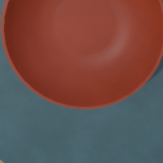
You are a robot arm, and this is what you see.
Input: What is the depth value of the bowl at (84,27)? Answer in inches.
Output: It's about 15.7 in away.
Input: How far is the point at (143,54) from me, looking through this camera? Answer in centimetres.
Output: It's 38.8 cm away.
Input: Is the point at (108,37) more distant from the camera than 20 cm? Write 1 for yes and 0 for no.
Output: 1
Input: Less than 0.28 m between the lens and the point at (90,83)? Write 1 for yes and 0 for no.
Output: 0
